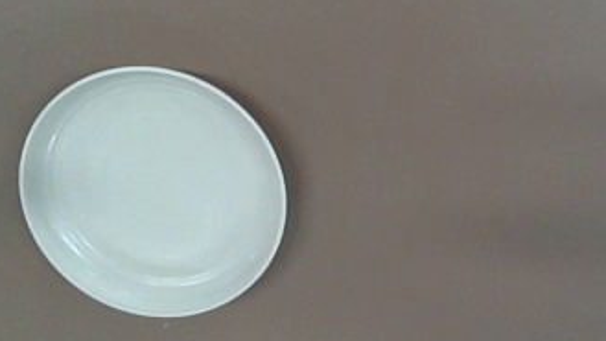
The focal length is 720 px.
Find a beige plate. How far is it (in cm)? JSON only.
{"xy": [155, 192], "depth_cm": 54.5}
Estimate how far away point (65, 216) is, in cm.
55.1
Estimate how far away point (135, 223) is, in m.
0.555
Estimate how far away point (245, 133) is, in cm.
51.8
